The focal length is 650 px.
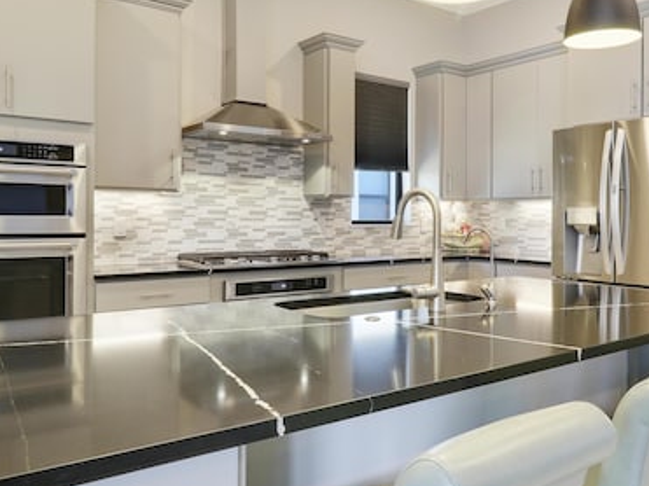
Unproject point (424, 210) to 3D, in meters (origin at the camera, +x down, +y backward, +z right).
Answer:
(-0.28, -5.52, 0.87)

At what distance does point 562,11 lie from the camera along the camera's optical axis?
16.1ft

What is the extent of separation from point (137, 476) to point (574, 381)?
4.68ft

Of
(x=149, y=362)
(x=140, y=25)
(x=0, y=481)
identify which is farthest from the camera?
(x=140, y=25)

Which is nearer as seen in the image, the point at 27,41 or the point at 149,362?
the point at 149,362

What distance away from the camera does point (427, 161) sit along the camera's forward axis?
5.38 metres

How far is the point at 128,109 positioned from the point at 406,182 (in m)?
2.52

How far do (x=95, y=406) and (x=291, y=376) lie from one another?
0.34 meters

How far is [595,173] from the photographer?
3948mm

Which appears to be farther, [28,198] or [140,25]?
[140,25]

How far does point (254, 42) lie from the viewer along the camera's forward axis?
4416 millimetres

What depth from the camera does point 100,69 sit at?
3779 mm

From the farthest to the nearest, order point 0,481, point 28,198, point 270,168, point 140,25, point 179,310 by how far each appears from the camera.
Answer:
point 270,168 > point 140,25 > point 28,198 > point 179,310 > point 0,481

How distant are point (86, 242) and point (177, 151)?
0.88 metres

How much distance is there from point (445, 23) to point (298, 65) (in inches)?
66.5

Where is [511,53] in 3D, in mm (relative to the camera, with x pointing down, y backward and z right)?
(-1526, -5085, 1507)

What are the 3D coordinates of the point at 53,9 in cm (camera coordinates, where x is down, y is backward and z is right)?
(-116, -333, -134)

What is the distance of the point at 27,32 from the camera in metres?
3.27

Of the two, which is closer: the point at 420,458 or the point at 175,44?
the point at 420,458

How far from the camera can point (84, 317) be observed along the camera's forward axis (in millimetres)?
1970

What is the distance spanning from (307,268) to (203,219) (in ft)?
2.74

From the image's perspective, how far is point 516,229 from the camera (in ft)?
17.6

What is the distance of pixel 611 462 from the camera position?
3.68 ft
